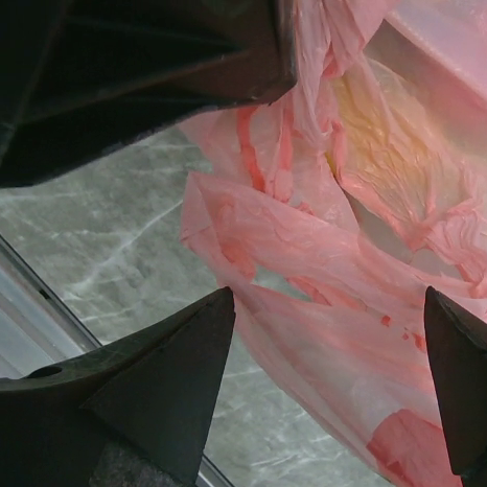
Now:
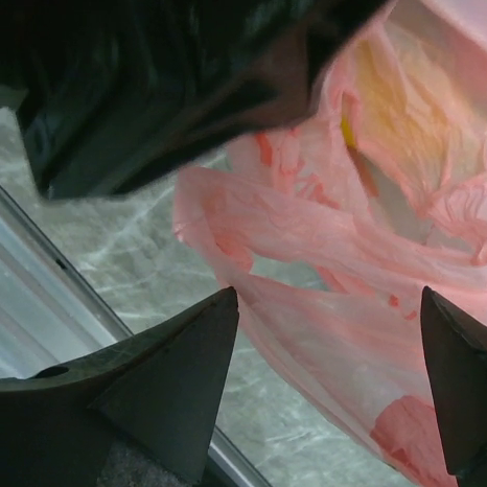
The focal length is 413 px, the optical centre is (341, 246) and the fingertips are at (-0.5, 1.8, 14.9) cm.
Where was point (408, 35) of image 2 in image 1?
[385, 68]
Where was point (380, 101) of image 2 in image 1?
[360, 137]
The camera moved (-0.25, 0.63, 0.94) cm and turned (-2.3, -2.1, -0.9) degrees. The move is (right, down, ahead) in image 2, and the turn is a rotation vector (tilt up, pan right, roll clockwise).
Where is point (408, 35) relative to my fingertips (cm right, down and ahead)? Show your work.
Same point in image 1: (385, 68)
Lens distortion: too large to triangulate
Depth ≈ 22.4 cm
Right of the camera ≈ 3.6 cm
Down from the camera ≈ -11.6 cm
From the fingertips = (right, down, depth) − fingertips = (3.6, -11.6, 22.4) − (-0.5, 1.8, 14.9) = (4.1, -13.4, 7.5) cm
Between the fingers? no
